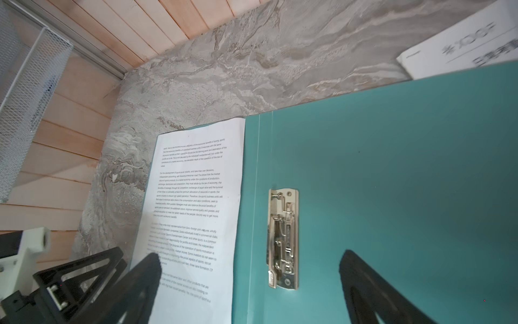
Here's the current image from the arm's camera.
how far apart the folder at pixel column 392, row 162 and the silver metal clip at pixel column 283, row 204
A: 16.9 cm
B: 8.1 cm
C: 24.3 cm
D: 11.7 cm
D: 11.7 cm
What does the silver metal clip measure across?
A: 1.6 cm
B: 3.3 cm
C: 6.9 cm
B: 3.3 cm
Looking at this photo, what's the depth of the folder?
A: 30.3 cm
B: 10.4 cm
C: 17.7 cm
C: 17.7 cm
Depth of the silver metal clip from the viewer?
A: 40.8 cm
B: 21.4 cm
B: 21.4 cm
